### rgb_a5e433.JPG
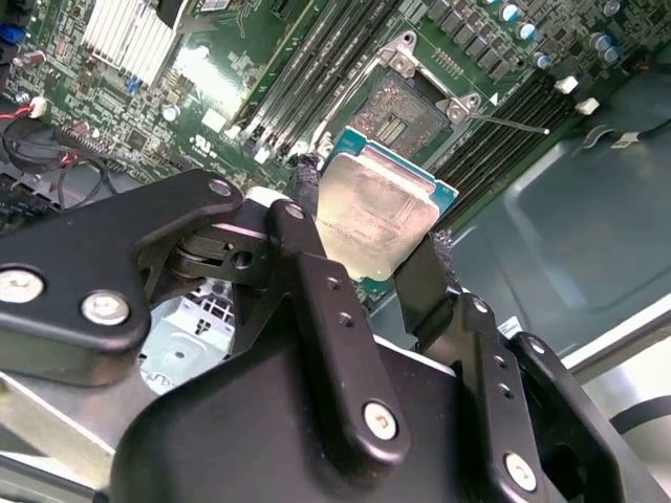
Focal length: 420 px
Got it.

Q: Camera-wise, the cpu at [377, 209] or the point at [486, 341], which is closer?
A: The point at [486, 341]
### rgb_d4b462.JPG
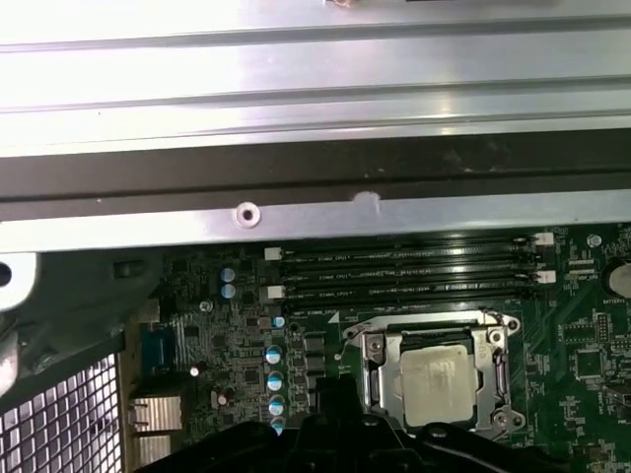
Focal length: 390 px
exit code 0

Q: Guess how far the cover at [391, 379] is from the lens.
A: 217 mm
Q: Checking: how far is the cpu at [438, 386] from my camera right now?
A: 217 mm
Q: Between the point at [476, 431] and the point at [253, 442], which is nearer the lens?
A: The point at [253, 442]
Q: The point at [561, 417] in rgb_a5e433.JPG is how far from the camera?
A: 96 mm
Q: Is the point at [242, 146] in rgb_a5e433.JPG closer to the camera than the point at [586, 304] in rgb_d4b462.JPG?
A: No
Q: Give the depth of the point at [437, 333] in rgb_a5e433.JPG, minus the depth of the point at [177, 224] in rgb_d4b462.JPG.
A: 46 mm
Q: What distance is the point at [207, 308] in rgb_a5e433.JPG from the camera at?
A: 281 mm
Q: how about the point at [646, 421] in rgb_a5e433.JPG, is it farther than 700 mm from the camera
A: No
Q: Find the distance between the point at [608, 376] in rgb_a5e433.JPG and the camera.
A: 323 mm
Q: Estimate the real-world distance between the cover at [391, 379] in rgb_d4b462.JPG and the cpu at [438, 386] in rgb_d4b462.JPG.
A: 26 mm
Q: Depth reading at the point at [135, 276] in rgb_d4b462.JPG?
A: 150 mm
